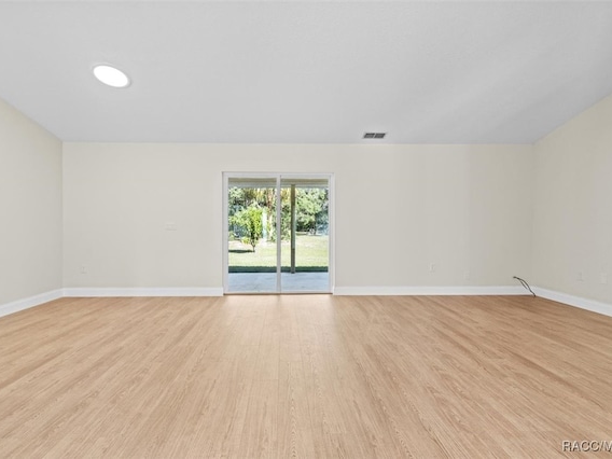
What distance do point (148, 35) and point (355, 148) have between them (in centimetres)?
339

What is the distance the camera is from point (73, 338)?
10.7ft

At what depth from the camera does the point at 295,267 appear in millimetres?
5743

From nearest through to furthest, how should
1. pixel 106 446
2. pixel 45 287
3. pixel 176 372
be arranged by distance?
pixel 106 446 < pixel 176 372 < pixel 45 287

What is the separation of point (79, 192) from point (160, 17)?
350 cm

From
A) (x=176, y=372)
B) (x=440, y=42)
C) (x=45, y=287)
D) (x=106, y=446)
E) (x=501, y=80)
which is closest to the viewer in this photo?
(x=106, y=446)

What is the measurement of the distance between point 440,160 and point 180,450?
17.9 feet

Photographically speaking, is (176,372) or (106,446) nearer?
(106,446)

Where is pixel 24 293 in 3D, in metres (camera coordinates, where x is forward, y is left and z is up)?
(4.48, 3.92, -0.89)

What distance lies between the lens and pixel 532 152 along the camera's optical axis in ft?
18.8

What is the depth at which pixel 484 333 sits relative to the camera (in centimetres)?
357

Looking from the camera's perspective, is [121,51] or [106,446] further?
[121,51]

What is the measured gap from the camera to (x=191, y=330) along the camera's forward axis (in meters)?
3.59

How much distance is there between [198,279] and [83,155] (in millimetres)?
2768

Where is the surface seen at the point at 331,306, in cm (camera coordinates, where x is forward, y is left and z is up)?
(479, -36, -112)

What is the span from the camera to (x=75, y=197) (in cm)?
528

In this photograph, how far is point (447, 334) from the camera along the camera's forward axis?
11.5ft

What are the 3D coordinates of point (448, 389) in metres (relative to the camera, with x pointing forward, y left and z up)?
(2.29, -0.97, -1.10)

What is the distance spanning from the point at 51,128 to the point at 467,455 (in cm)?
626

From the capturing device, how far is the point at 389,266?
18.4 feet

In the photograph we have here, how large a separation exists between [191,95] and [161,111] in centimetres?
65

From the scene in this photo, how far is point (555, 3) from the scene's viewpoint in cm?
310

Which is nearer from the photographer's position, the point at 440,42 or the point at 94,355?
the point at 94,355
